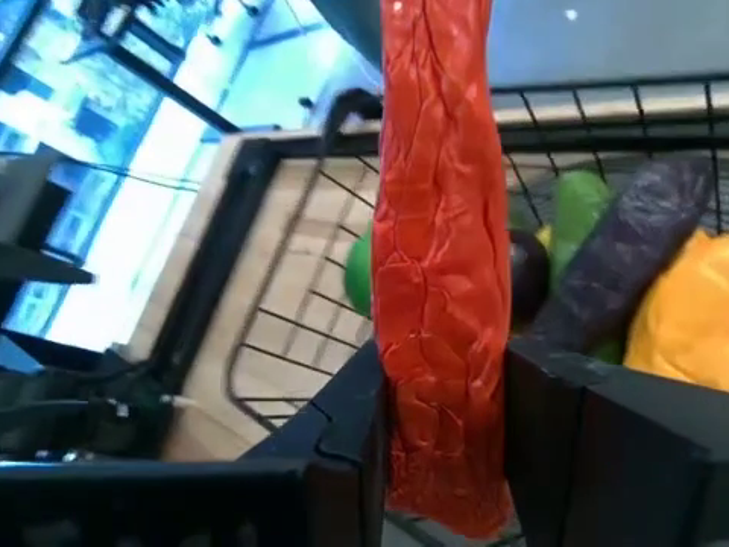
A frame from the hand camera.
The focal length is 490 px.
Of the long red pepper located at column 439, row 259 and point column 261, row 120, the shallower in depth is the long red pepper located at column 439, row 259.
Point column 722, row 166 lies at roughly 29.4 cm from the camera.
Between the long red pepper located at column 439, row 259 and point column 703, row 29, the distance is 38.3 cm.
